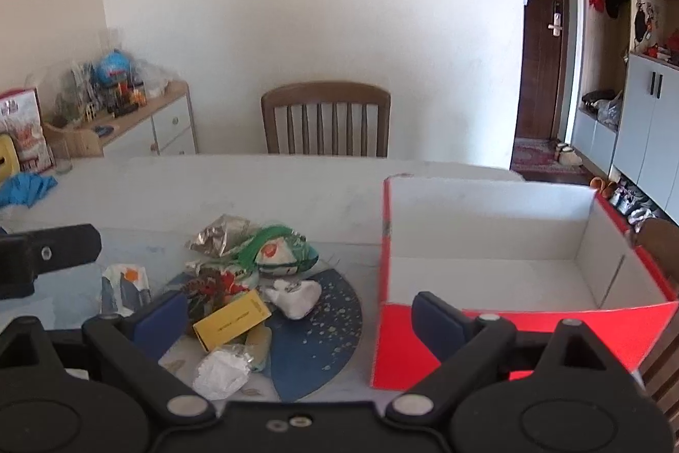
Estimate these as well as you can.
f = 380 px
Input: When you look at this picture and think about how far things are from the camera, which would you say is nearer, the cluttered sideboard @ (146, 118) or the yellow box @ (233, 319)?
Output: the yellow box
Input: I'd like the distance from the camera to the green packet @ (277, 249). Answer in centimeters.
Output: about 43.9cm
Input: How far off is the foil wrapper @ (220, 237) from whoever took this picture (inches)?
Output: about 18.8in
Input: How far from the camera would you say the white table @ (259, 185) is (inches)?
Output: about 26.8in
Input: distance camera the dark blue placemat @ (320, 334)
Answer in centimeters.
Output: about 37.3cm
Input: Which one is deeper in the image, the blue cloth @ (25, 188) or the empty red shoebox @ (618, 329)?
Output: the blue cloth
